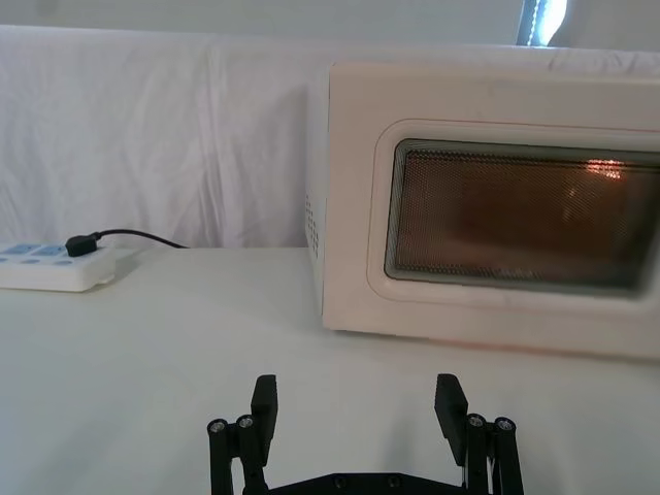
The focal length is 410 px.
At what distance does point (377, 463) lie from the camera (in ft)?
0.879

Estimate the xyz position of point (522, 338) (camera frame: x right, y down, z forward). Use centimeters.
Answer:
(19.3, 9.3, 41.6)

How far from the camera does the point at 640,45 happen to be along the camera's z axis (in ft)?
2.732

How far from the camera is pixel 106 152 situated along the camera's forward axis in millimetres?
614

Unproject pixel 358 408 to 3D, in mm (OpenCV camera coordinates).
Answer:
(19, 125, 315)

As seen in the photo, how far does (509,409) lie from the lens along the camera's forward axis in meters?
0.318

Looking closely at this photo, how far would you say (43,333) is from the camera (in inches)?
15.60

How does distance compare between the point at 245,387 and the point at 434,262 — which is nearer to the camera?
the point at 245,387

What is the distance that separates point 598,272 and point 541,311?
0.207 feet

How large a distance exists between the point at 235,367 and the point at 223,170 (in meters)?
0.373

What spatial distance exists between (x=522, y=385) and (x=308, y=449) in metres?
0.190

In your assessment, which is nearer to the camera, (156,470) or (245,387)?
(156,470)

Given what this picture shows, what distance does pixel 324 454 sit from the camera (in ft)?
0.899

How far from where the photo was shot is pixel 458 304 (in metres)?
0.400

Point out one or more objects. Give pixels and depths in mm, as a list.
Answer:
- white power strip (51,267): 464 mm
- door (515,217): 366 mm

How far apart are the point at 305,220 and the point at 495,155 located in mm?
348

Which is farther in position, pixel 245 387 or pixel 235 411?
pixel 245 387

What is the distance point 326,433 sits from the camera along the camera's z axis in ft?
0.955
